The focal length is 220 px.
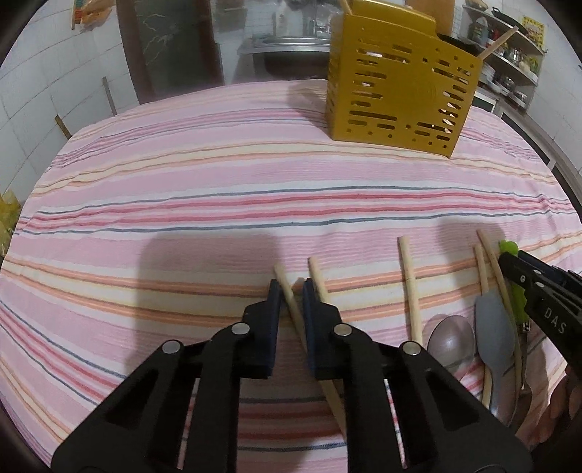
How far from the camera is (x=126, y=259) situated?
0.424 ft

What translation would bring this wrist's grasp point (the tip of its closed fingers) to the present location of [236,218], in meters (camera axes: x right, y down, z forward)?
(-0.037, -0.044, 0.020)

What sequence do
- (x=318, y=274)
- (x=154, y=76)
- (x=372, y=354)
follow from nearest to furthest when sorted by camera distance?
1. (x=372, y=354)
2. (x=318, y=274)
3. (x=154, y=76)

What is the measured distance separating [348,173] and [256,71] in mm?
960

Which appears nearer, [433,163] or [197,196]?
[197,196]

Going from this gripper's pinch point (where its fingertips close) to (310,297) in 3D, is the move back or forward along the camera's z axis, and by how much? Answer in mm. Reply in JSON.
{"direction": "back", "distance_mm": 30}

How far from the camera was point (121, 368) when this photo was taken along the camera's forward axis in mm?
87

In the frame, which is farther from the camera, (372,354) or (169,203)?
(169,203)

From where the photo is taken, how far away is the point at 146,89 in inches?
43.04

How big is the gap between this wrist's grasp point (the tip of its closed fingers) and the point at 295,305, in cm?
1.4

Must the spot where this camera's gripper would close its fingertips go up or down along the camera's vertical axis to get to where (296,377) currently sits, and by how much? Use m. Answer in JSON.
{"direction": "down", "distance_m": 0.037}

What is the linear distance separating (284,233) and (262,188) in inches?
1.74

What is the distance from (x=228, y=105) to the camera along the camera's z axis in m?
0.258

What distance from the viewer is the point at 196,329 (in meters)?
0.108

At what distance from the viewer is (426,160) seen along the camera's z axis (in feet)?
0.635

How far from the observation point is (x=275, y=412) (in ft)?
0.274

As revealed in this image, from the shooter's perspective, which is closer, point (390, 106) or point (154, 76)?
point (390, 106)

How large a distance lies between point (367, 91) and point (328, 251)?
14.9 centimetres

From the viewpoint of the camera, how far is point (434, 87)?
148 millimetres

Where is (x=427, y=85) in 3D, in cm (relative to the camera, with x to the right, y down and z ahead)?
(12.9, -13.8, 14.8)

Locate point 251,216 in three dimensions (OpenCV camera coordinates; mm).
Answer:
(-27, -11, 151)

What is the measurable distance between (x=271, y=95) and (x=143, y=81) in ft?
4.967

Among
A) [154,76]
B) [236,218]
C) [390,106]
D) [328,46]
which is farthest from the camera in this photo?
[154,76]

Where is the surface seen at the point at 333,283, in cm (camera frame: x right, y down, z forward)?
(2.4, 2.9, 12.4)

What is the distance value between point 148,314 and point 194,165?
13.2 centimetres

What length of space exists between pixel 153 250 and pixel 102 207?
0.308 feet

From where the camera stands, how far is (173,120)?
24.3 cm
